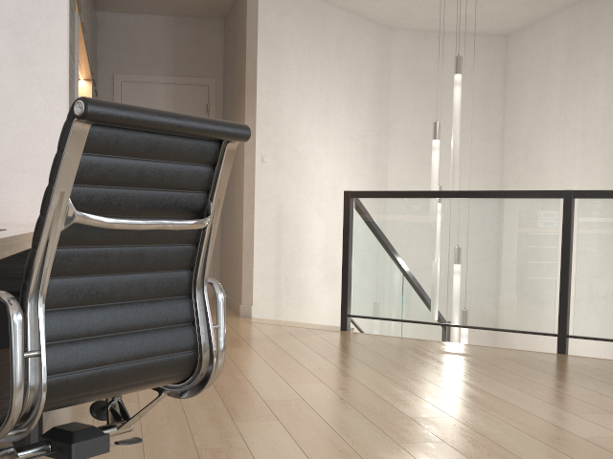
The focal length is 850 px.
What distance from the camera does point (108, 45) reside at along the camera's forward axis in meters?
8.02

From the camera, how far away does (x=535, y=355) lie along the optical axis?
5.17 m

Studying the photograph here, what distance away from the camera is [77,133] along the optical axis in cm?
142

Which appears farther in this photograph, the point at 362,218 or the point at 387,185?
the point at 387,185

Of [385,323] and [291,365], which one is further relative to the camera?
[385,323]

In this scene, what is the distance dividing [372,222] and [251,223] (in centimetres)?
118

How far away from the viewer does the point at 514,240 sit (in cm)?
543

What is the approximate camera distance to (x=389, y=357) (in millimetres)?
4956

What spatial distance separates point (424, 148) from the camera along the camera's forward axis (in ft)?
28.6

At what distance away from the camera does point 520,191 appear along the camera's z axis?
5.39 metres

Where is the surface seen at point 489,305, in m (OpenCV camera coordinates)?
(1.18, 0.49, 5.51)

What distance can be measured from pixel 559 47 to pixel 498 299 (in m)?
3.30

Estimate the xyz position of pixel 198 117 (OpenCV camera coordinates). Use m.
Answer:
(-0.21, -0.22, 1.63)

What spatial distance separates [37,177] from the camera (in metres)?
3.52

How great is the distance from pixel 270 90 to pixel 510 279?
8.46ft

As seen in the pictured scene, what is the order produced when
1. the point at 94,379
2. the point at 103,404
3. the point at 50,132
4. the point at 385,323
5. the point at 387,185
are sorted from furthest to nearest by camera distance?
the point at 387,185 > the point at 385,323 > the point at 50,132 > the point at 103,404 > the point at 94,379

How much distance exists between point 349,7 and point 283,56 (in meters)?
1.10

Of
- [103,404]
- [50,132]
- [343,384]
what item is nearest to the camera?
[103,404]

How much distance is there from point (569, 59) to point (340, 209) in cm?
239

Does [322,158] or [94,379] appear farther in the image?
[322,158]

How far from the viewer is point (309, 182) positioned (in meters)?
7.41

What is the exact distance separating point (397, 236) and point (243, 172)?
155cm

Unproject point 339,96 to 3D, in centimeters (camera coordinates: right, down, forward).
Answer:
(30, -121, 780)
